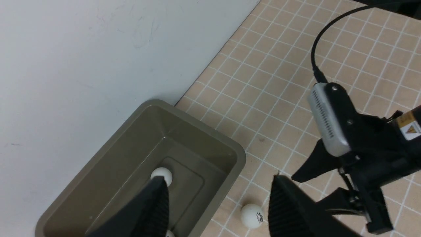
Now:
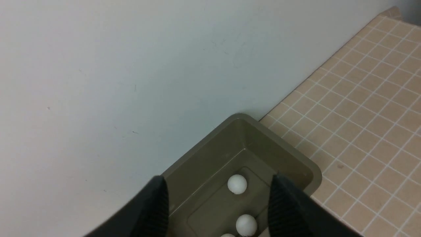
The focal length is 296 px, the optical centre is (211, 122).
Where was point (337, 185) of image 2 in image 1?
[261, 159]
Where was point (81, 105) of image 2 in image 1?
out of view
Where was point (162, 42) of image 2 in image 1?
[27, 27]
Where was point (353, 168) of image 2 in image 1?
[274, 139]
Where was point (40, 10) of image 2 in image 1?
out of view
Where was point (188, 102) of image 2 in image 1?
[84, 98]
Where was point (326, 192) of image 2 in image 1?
[252, 168]
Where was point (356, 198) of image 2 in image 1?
[281, 169]
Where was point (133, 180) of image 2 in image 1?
[30, 203]
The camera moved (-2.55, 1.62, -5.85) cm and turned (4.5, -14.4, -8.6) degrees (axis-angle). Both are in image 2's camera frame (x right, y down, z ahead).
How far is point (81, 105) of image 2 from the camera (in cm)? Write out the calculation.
Match in image 1: out of view, so can't triangulate
Depth by eye ≈ 39.4 cm
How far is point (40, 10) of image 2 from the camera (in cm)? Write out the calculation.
Match in image 1: out of view, so can't triangulate
Depth by eye ≈ 30.4 cm
